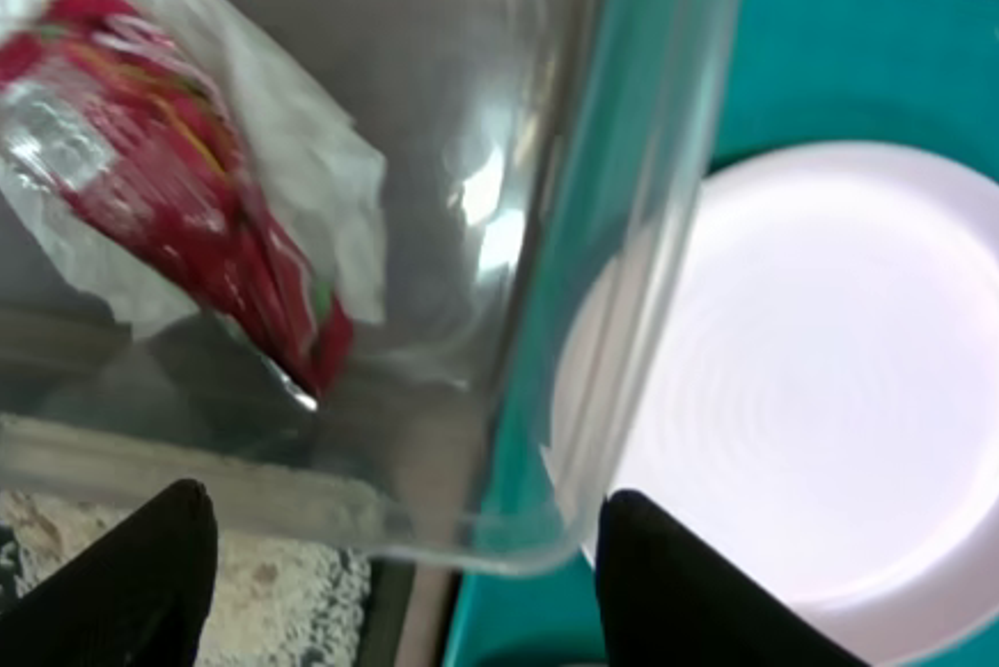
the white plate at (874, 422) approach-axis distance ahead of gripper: 145mm
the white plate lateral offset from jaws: right: 170mm
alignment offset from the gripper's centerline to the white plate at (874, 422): right: 170mm / down: 101mm
